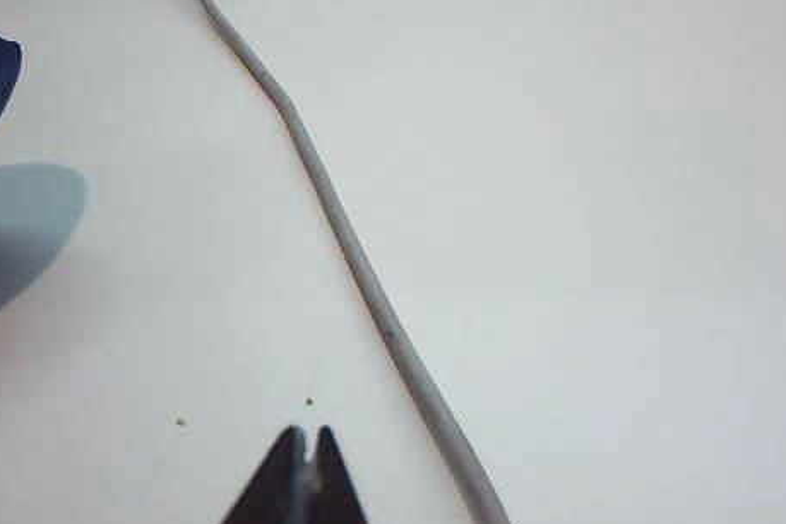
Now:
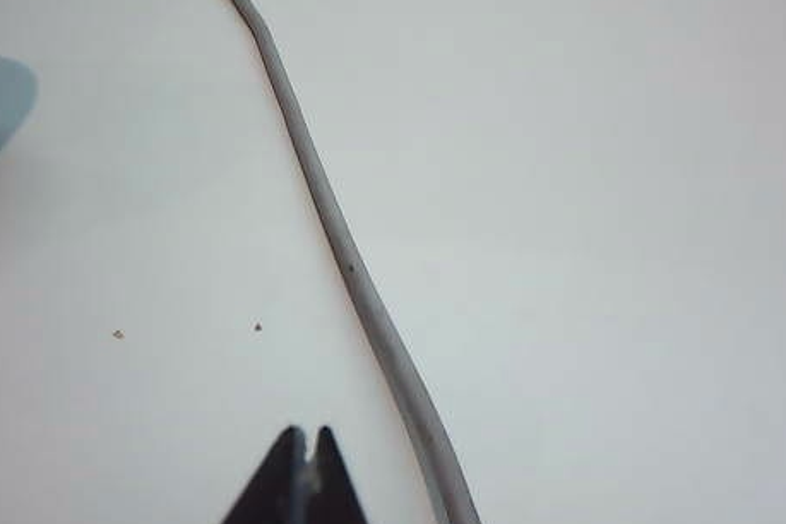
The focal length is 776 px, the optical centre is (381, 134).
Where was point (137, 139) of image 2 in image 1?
[181, 228]
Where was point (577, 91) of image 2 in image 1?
[595, 127]
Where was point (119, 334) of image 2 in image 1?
[180, 421]
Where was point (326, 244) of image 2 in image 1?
[365, 310]
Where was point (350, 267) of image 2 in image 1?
[389, 333]
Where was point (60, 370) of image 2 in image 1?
[131, 462]
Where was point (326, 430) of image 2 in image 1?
on the gripper
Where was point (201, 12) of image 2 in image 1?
[229, 96]
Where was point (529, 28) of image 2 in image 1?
[542, 69]
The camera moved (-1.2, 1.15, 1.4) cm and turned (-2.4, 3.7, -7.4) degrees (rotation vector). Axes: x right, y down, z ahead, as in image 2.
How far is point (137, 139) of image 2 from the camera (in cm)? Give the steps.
Match in image 1: (181, 228)
Lens distortion: small
Corrected for the turn = (181, 228) rotated by (2.4, -3.7, 7.4) degrees = (119, 167)
Shift in y = 167 - 139 = 28 px
Pixels from centre = 167 - 134 = 33 px
Depth = (focal length · move down - pixels from centre · move ahead) / shift = (776 · 1.15 - 33 · 1.4) / 28 = (892.4 - 46.2) / 28 = 846.2 / 28 = 30.2 cm
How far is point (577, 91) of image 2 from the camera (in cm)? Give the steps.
Match in image 1: (595, 127)
Lens distortion: small
Corrected for the turn = (595, 127) rotated by (2.4, -3.7, 7.4) degrees = (543, 119)
Shift in x = 543 - 577 = -34 px
Pixels from centre = 543 - 381 = 162 px
Depth = (focal length · move right - pixels from centre · move ahead) / shift = (776 · (-1.2) - 162 · 1.4) / (-34) = (-931.2 - 226.8) / (-34) = -1158 / (-34) = 34.1 cm
